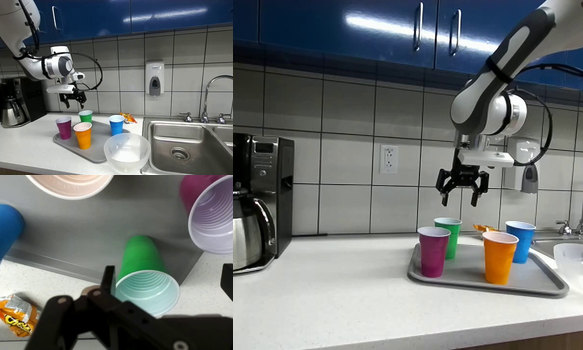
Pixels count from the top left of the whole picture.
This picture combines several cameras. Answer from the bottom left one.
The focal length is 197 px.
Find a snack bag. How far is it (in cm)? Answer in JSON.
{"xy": [17, 316], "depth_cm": 39.0}
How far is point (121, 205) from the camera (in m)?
0.323
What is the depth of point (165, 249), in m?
0.372
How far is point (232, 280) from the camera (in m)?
0.142
